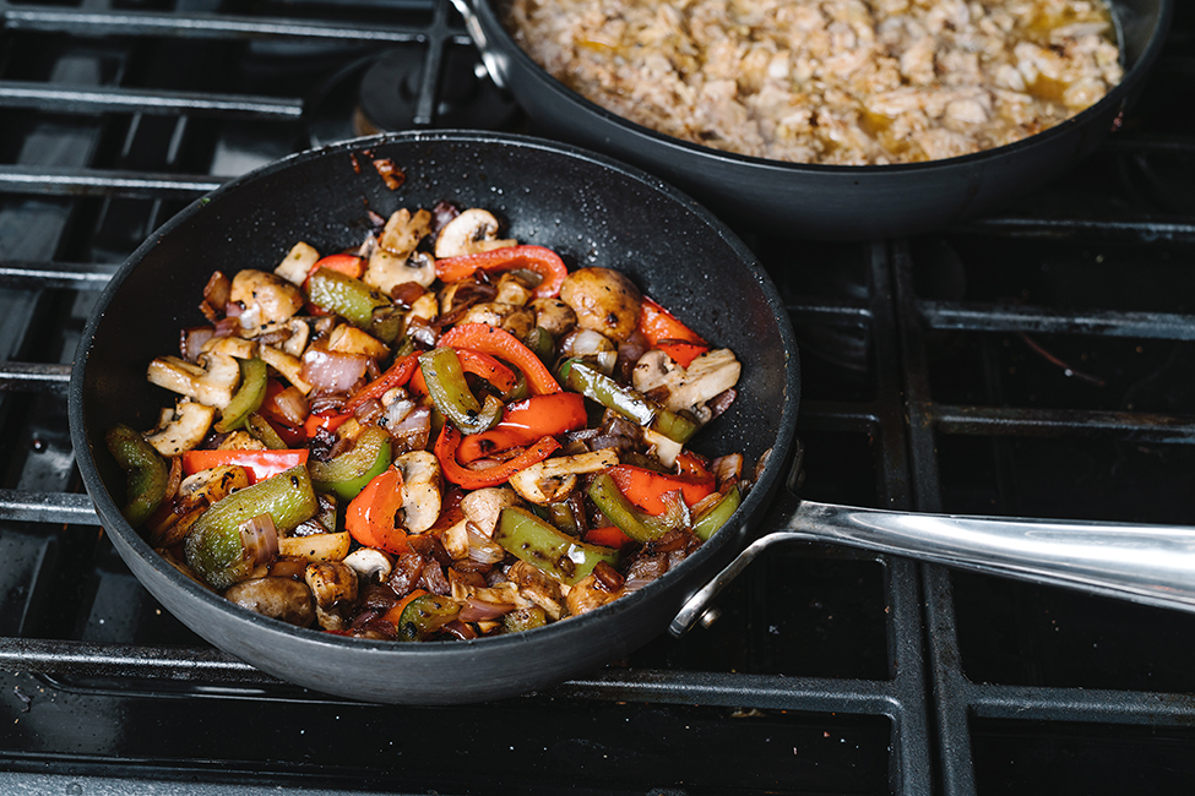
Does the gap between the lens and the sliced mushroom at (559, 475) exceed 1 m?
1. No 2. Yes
1
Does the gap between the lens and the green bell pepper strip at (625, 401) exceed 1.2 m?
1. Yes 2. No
2
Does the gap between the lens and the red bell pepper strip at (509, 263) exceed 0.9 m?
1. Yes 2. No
2
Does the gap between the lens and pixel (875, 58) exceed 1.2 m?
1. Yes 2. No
2
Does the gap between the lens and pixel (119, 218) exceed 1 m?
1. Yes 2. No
2
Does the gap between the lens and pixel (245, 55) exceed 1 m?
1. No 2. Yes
1
